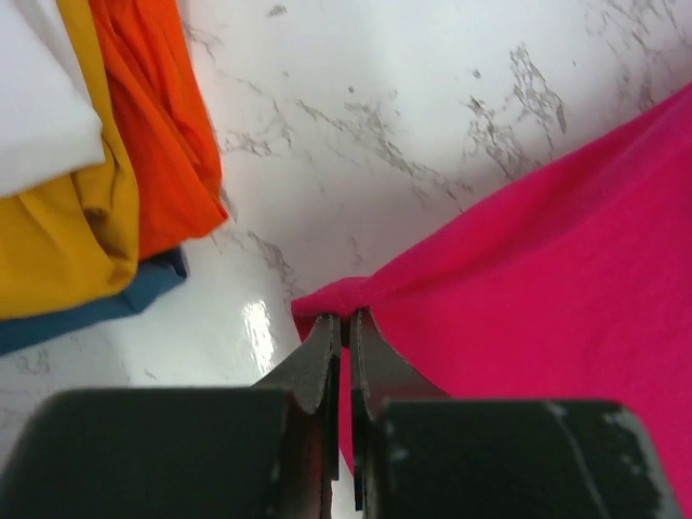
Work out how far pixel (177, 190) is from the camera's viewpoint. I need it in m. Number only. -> 0.216
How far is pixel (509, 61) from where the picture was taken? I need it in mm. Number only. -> 263
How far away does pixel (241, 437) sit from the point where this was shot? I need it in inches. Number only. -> 1.2
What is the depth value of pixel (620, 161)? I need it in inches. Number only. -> 9.5
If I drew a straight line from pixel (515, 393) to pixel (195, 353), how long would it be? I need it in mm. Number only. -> 187
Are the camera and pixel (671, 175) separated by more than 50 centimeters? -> no
